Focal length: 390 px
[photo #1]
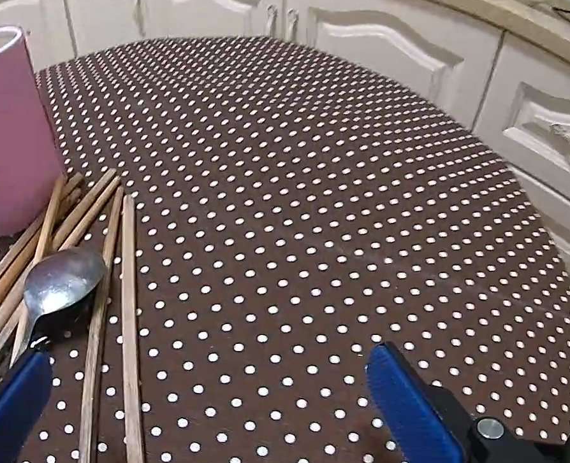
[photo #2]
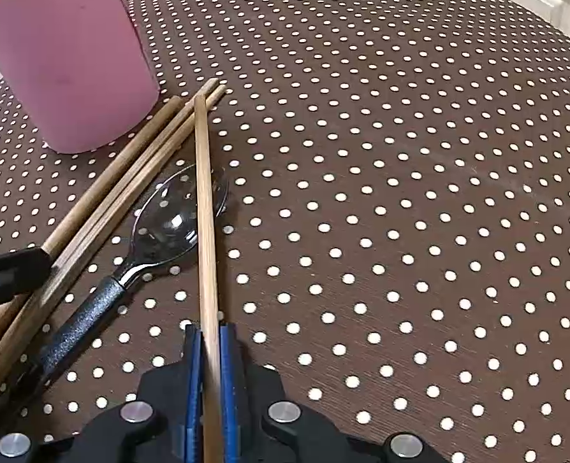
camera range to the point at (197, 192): 16.0 centimeters
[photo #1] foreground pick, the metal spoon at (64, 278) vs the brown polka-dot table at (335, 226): The metal spoon
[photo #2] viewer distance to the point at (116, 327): 13.5 centimeters
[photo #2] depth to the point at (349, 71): 21.3 centimeters
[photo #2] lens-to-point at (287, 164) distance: 17.4 centimeters
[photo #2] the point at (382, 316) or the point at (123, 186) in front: The point at (382, 316)
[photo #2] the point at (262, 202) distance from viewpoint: 16.3 centimeters
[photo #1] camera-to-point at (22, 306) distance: 16.1 centimeters
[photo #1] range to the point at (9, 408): 7.2 centimeters
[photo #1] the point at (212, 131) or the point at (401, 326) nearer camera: The point at (401, 326)
